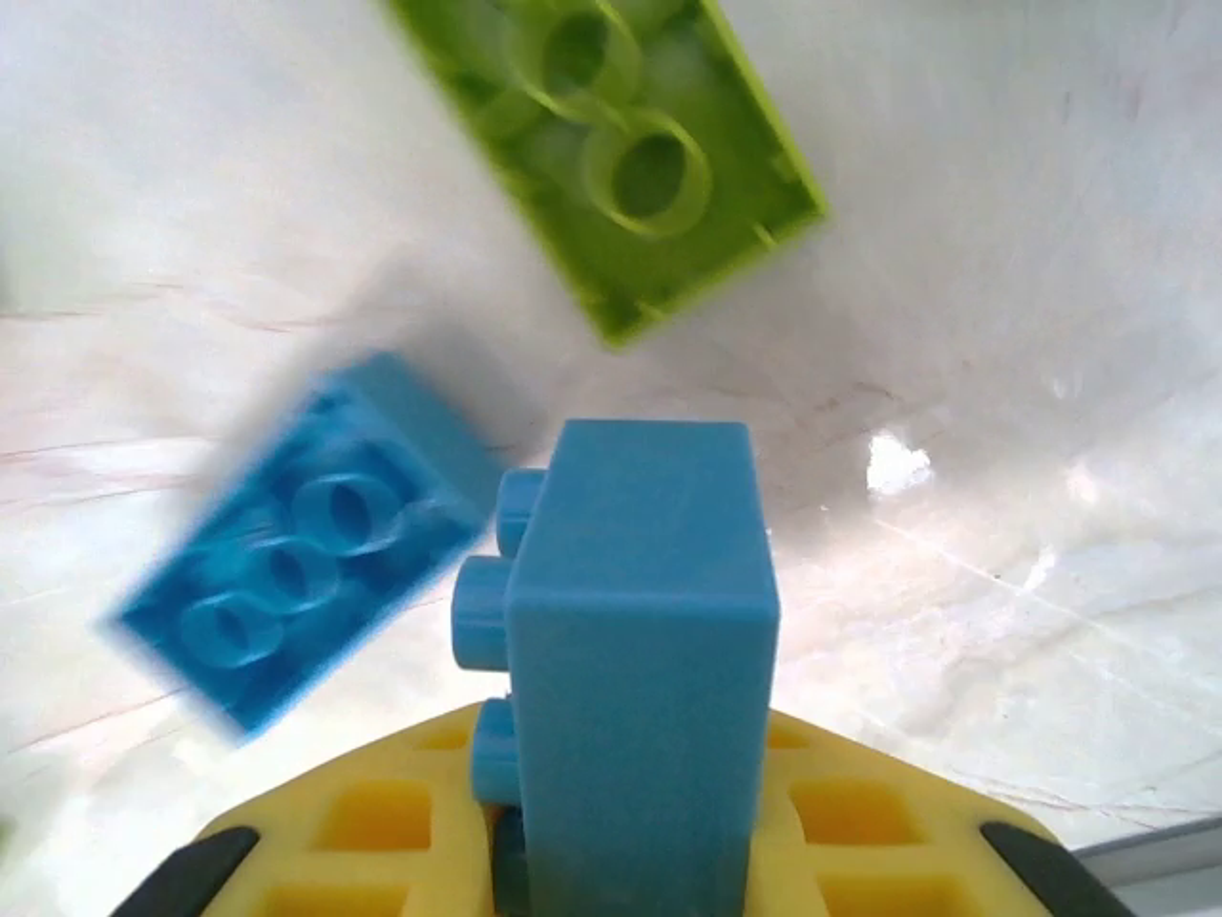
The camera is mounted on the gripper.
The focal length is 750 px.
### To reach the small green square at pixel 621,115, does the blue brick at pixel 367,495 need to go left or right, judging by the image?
right

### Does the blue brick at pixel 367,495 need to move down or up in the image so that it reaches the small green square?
up

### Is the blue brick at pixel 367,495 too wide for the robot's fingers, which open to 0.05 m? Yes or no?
no

